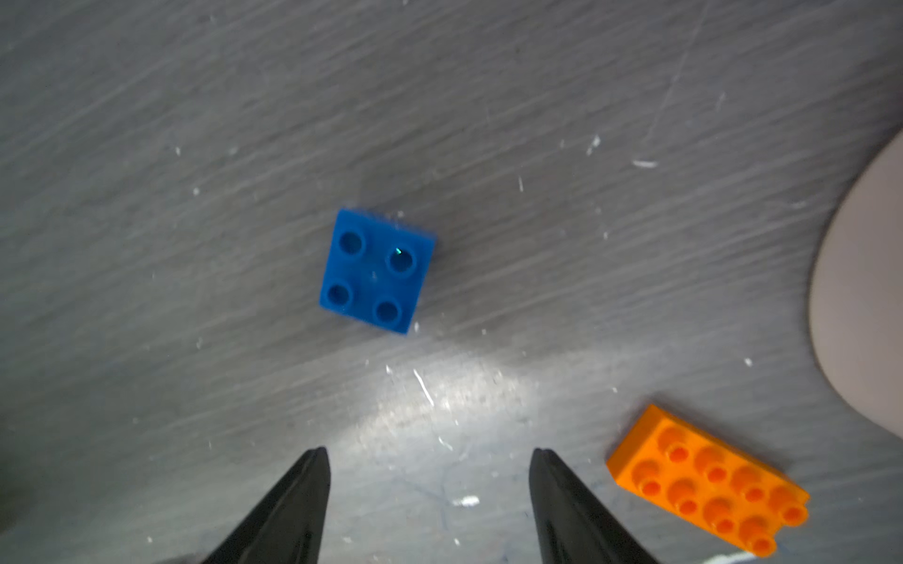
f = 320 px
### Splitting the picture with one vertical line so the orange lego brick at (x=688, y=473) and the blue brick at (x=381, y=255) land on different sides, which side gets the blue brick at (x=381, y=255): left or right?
Left.

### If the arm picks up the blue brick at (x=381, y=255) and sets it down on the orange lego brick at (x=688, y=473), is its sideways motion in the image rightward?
Yes.

